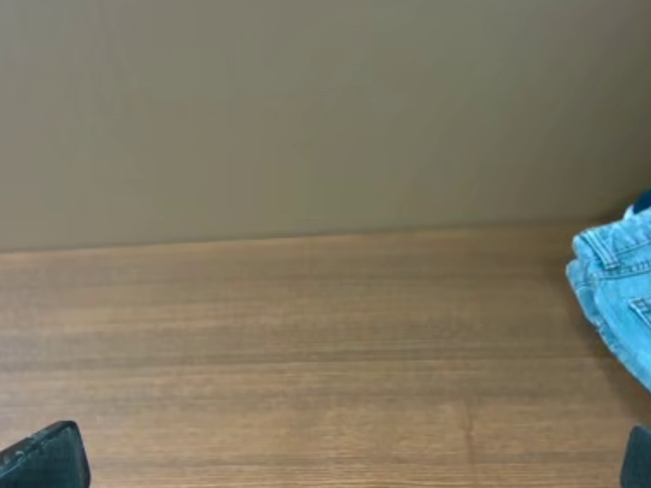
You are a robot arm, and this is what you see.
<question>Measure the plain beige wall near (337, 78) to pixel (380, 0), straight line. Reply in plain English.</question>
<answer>The distance from the plain beige wall near (337, 78) to pixel (380, 0) is 81 millimeters.</answer>
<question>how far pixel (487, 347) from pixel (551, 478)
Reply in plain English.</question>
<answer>The Euclidean distance from pixel (487, 347) to pixel (551, 478) measures 127 millimeters.</answer>
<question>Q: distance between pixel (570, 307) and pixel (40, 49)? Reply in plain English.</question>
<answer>In the real scene, pixel (570, 307) and pixel (40, 49) are separated by 535 millimeters, point to point.</answer>
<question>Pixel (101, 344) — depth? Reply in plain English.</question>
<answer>Pixel (101, 344) sits 478 millimeters from the camera.</answer>
